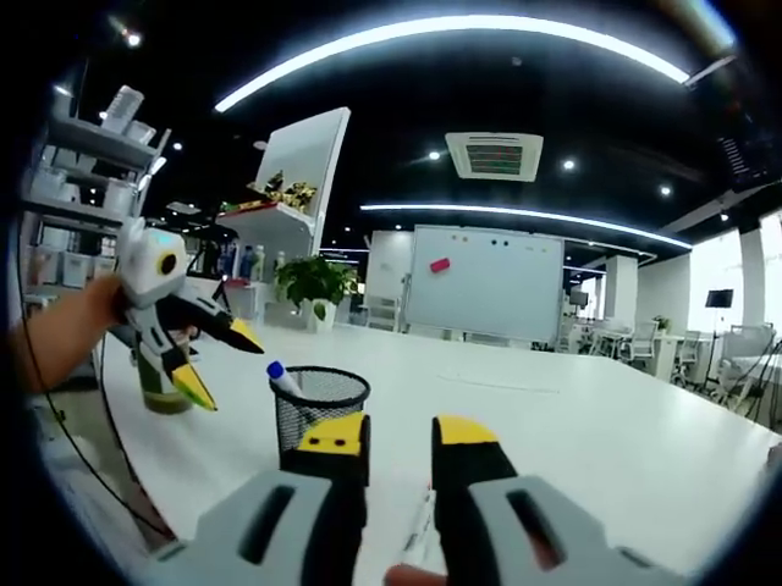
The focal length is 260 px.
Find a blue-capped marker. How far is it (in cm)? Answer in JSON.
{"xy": [281, 377], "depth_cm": 17.1}
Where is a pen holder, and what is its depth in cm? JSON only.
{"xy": [320, 409], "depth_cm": 16.2}
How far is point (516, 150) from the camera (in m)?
2.104
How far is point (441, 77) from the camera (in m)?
1.834
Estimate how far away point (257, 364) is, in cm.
46.9
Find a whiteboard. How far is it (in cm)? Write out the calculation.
Pixel: (486, 283)
Edges: (478, 334), (492, 229)
Size in pixels = sqrt((492 - 478)**2 + (334 - 229)**2) = 106 px
Physical size ~ 59.5 cm
Depth = focal length * physical size / size in pixels = 260 * 59.5 / 106 = 145.9 cm
